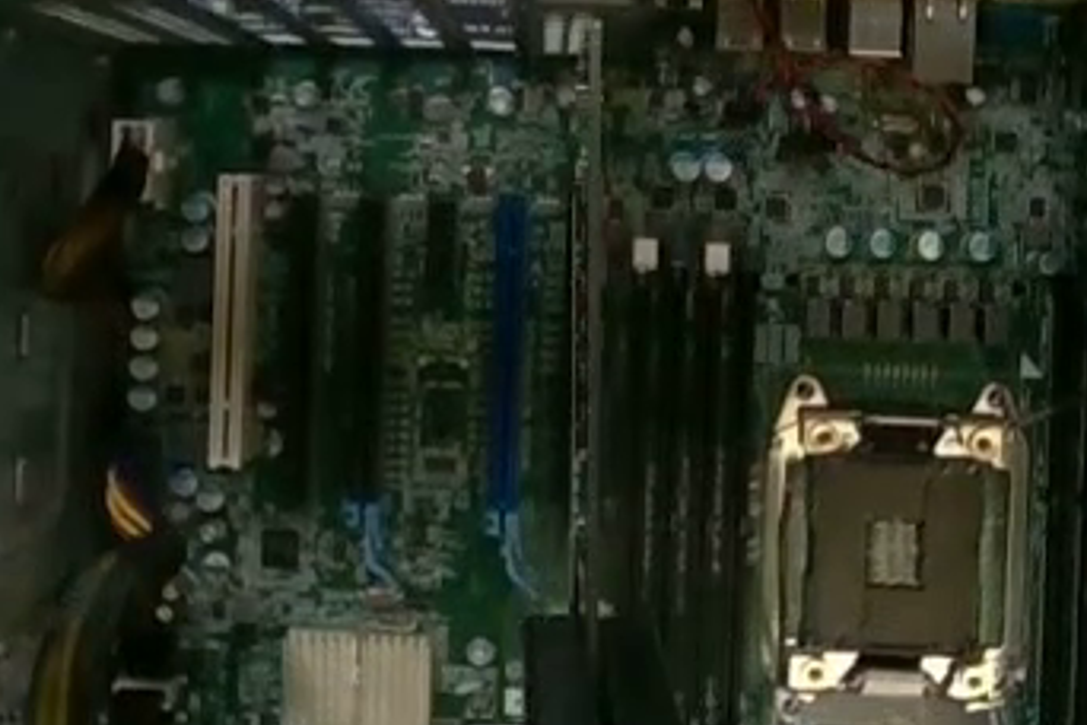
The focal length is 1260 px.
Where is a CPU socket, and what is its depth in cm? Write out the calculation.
Position in the image: (891, 516)
Edge pixels: (887, 691), (899, 418)
Apparent span = √((899 - 887)² + (691 - 418)²) = 273 px
True span ≈ 8.0 cm
Distance = focal length · true span / apparent span = 1260 · 8.0 / 273 = 36.9 cm
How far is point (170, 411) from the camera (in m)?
0.38
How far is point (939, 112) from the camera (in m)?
0.37
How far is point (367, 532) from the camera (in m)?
0.36
